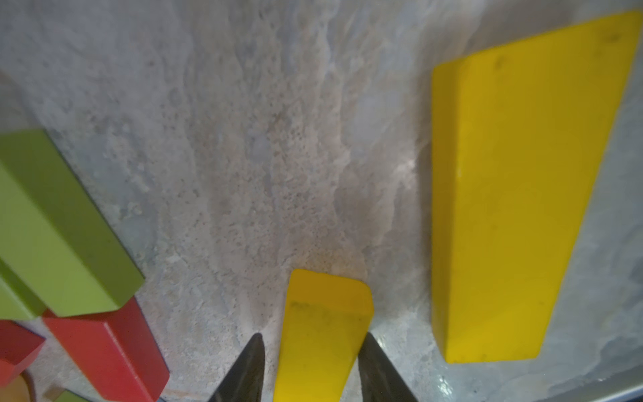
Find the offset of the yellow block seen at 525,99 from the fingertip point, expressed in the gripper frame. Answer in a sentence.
Move 4.3 centimeters to the right, 8.6 centimeters up and 1.2 centimeters back.

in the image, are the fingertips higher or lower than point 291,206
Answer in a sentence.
The fingertips are lower in the image.

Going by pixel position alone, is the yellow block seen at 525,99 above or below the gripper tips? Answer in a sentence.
In the image, the yellow block seen at 525,99 is above the gripper tips.

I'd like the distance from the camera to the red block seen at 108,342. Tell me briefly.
The depth is 9.4 centimeters.

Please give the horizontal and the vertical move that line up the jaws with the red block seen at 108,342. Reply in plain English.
Needs 8.7 centimeters to the left and 0.1 centimeters down to point at the red block seen at 108,342.

